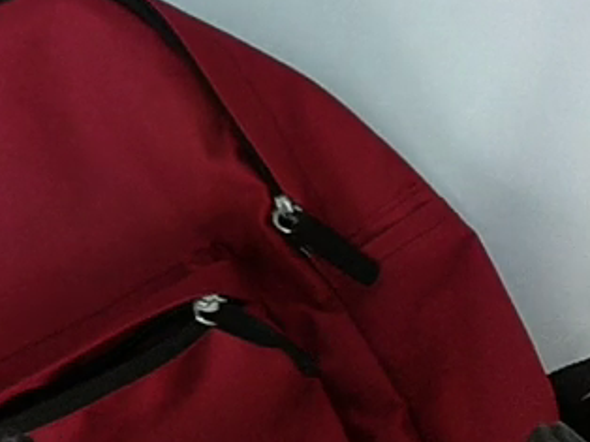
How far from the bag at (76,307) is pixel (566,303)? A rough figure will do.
22 cm
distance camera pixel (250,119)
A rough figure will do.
26 cm
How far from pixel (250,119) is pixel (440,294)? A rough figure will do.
11 cm
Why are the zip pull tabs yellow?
The zip pull tabs aren't yellow; they are black.
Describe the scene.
A red fabric bag with black zips fills most of the view, resting against a plain, pale surface. Two silver zip sliders with black pull tabs are near the middle, and part of a black object shows at the lower right edge.
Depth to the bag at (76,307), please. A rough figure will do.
29 cm
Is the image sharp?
No, it is somewhat soft and grainy, with dim lighting.
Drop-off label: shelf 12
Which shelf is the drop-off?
Shelf 12
